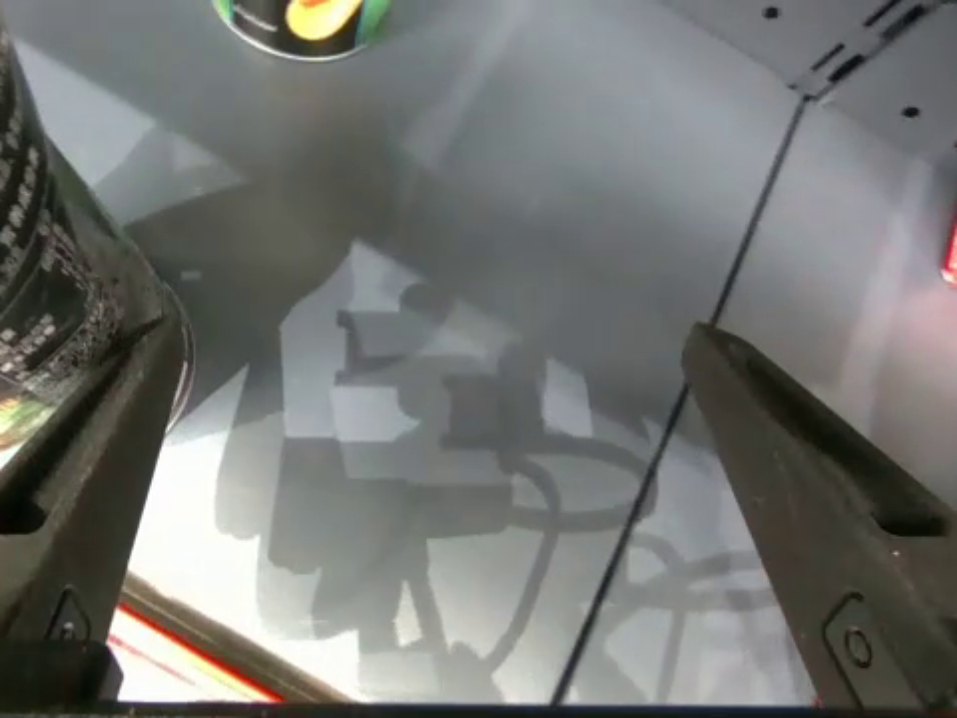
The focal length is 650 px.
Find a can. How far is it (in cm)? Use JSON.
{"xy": [343, 30], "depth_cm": 23.9}
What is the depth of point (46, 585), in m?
0.070
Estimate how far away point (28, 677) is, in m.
0.058
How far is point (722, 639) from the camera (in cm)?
22.6
